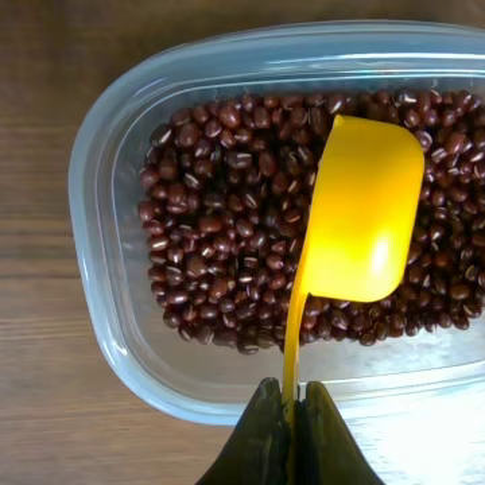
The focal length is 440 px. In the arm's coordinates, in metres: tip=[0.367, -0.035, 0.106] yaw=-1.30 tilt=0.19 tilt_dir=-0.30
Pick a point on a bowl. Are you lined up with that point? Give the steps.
Bowl: pixel (196, 379)
Going straight down, the gripper lands at: (276, 268)
Offset right in the image ~ -0.039 m
Offset up in the image ~ -0.067 m
Image right, in the arm's axes = (cos(yaw), sin(yaw)) = (cos(-1.30), sin(-1.30)) = (0.267, -0.964)
Image up, in the arm's axes = (-sin(yaw), cos(yaw)) = (0.964, 0.267)
Move = offset right * image right + offset up * image up = -0.039 * (0.267, -0.964) + (-0.067) * (0.964, 0.267) = (-0.075, 0.020) m
Goal = tip + move = (0.367, -0.035) + (-0.075, 0.020) = (0.292, -0.015) m
Length of the move = sqrt((-0.075)**2 + 0.020**2) = 0.078 m
Lined up (within 0.02 m)? 0.078 >= 0.02, so no
